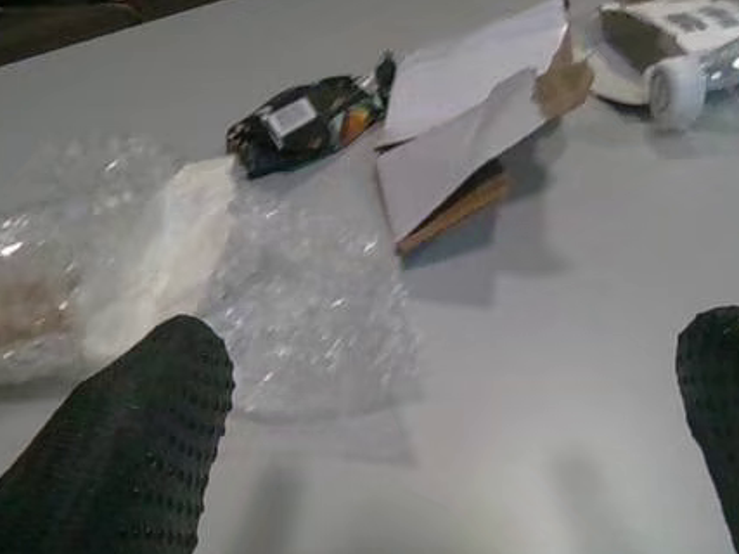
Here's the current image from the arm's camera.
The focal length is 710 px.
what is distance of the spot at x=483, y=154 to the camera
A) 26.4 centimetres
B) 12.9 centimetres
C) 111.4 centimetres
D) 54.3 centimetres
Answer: A)
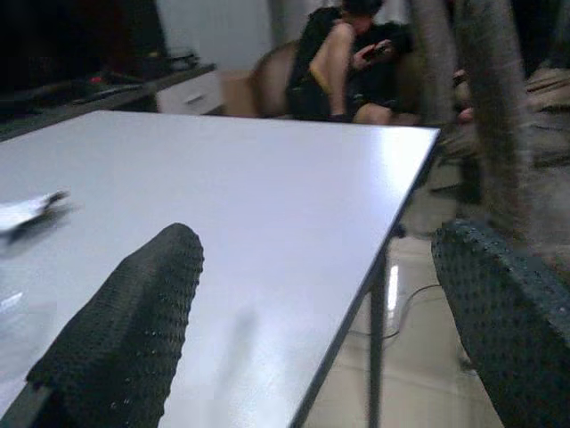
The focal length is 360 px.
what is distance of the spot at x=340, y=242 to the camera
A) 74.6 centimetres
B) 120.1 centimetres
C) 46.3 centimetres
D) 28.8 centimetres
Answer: D)
